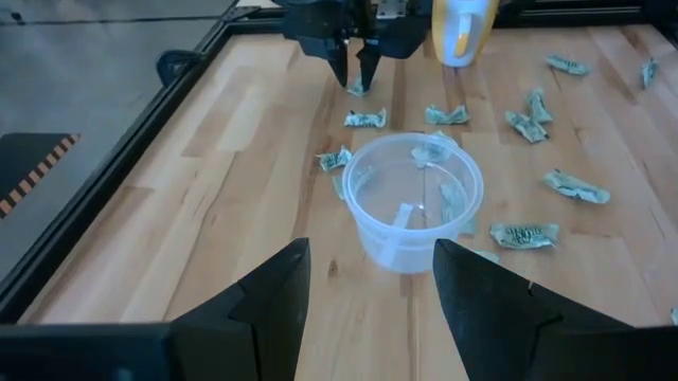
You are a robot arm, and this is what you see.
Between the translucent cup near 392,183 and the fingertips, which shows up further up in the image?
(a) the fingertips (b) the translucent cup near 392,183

(b)

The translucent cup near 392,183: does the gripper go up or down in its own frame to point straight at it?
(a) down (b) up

(a)

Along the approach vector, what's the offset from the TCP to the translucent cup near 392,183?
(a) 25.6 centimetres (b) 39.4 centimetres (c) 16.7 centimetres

(a)

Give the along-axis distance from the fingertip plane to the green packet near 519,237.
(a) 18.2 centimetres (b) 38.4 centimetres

(a)

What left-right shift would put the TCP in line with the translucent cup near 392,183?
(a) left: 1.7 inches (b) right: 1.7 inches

(b)

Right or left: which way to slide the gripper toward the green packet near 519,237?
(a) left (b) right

(b)

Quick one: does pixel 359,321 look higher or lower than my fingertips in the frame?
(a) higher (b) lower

(b)

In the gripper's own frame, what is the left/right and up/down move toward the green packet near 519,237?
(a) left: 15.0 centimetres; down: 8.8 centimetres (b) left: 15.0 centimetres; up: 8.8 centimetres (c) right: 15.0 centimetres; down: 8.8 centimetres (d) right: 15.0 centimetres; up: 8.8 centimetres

(c)

